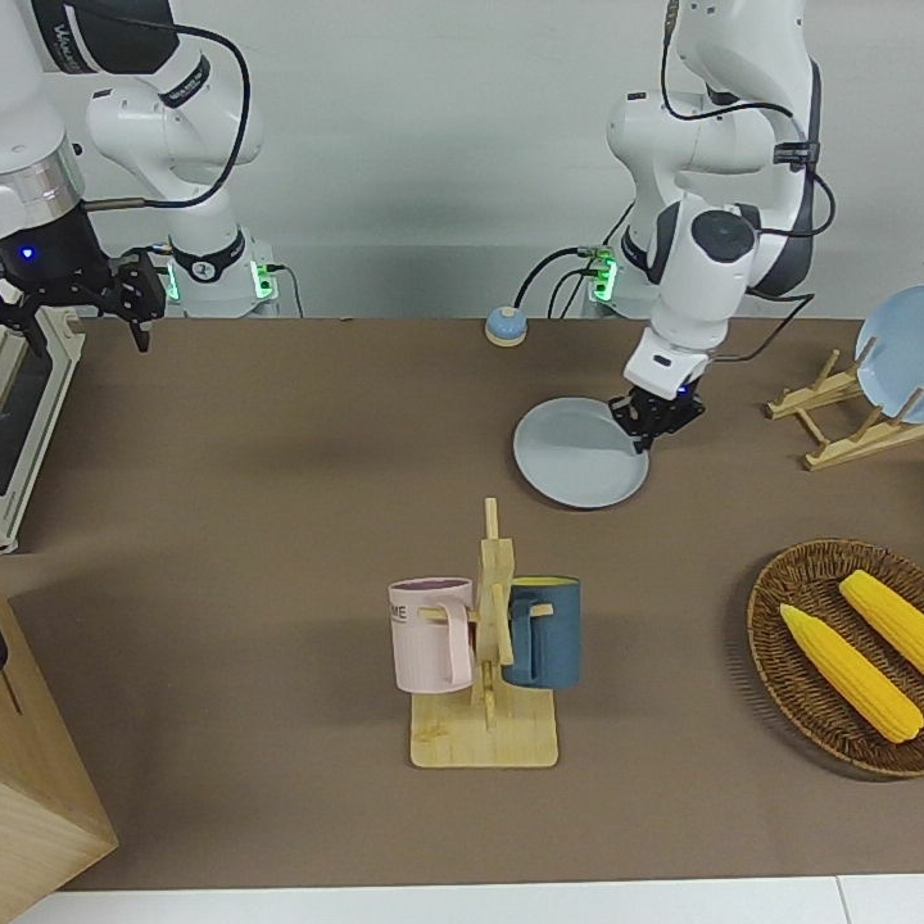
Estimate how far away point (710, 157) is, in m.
1.164
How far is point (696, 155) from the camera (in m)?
1.169
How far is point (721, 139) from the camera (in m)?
1.142
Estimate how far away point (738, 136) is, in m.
1.136
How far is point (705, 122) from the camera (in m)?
1.140
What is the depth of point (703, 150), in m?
1.159
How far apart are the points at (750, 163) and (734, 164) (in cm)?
2.3
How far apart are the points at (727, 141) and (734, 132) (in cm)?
1.5
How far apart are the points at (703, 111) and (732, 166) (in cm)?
9.2
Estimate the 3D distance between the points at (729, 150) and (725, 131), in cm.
3.0
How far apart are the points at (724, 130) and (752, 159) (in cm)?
6.7
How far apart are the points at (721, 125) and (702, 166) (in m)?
0.067
